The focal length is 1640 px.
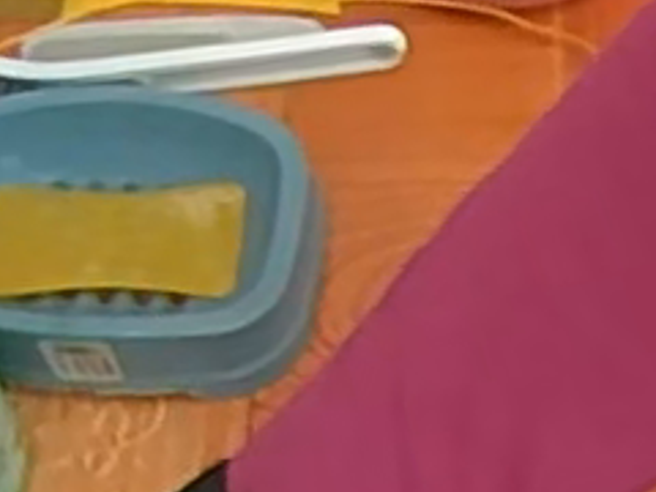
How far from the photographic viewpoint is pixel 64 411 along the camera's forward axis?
0.653 meters

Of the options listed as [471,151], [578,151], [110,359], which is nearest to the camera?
[578,151]

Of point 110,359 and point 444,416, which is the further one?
point 110,359

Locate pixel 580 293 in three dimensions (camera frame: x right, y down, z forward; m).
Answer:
(0.055, 0.011, 0.359)

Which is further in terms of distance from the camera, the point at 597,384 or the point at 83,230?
the point at 83,230

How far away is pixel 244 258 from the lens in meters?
0.647

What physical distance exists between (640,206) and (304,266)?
0.295m

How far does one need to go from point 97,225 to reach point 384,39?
5.73 inches

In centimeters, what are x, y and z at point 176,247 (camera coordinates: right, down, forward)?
(-5.9, 0.0, 65.5)

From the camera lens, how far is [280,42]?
0.715m

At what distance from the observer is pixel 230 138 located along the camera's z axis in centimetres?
66.0

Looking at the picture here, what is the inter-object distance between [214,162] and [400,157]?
8.1cm

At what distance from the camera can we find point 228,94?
0.718 m

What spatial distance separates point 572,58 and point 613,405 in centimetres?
35.8

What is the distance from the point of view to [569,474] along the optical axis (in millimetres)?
381

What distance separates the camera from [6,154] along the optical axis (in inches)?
27.02

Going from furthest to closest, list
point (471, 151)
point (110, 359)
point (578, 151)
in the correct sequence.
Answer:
point (471, 151) > point (110, 359) > point (578, 151)

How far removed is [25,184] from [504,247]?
359 mm

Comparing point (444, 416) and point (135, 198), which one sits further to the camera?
point (135, 198)

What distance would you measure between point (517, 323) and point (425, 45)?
0.364m

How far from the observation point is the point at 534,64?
0.705 m

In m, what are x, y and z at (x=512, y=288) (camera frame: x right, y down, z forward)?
(0.041, 0.009, 0.364)

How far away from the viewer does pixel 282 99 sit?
71.8 cm
